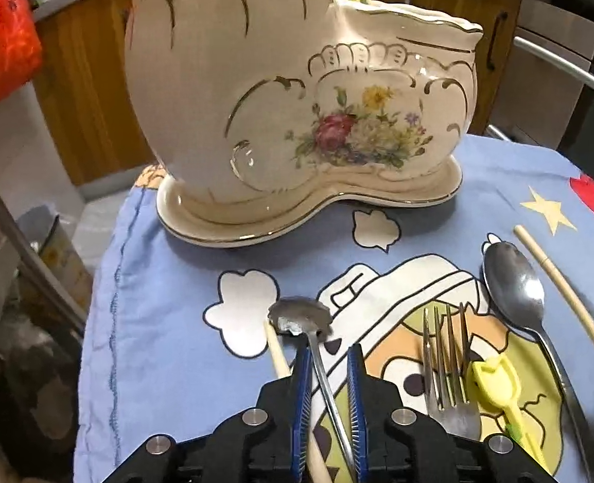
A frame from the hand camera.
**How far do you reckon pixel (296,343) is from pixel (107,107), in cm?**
about 105.4 centimetres

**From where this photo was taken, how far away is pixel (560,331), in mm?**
about 124 millimetres

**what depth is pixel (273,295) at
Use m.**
about 0.148 metres

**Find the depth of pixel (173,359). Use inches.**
about 4.9 inches

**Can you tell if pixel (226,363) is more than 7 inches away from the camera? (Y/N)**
N

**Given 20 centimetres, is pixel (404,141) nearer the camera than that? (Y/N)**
Y

